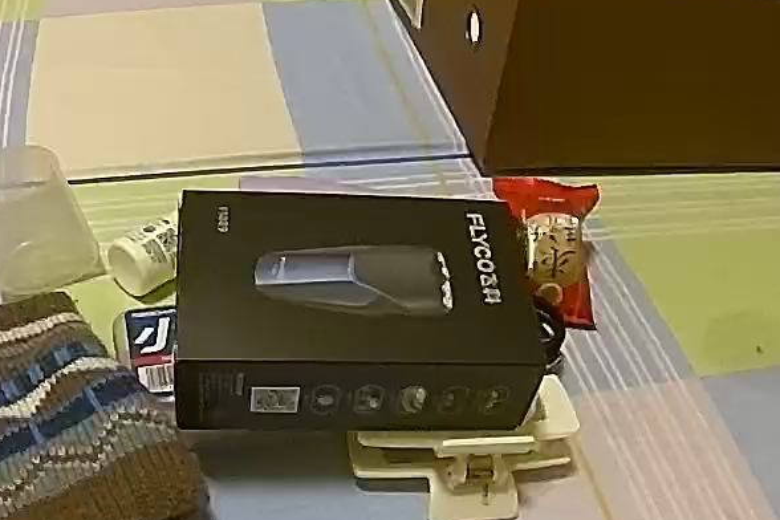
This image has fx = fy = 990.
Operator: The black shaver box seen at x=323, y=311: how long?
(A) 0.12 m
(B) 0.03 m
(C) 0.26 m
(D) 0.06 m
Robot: A
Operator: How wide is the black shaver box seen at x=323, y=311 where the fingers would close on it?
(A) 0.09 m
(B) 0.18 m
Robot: A
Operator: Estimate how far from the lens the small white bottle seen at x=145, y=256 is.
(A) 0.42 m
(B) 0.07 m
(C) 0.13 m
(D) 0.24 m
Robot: A
